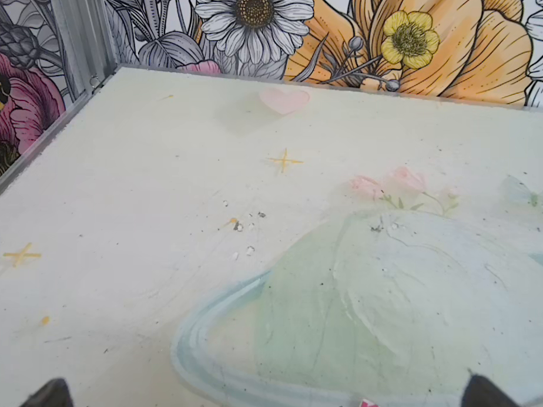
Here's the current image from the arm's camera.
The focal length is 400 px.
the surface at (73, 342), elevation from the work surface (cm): 0.0
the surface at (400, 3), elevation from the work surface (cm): 7.6
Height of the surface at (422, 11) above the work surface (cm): 7.0
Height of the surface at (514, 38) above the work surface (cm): 5.3
